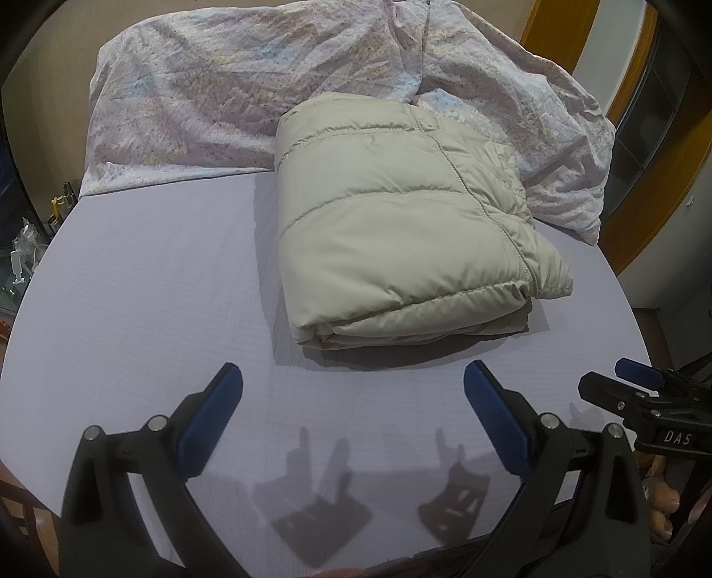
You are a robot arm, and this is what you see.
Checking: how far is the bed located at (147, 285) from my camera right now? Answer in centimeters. Approx. 23.0 cm.
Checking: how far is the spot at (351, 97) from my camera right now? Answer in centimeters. Approx. 26.9 cm.
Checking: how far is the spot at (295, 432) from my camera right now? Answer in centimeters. Approx. 18.9 cm.
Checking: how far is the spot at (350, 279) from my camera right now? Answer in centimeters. Approx. 17.8 cm.
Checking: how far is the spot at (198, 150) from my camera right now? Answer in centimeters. Approx. 32.3 cm.
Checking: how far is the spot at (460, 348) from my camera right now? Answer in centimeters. Approx. 26.4 cm.
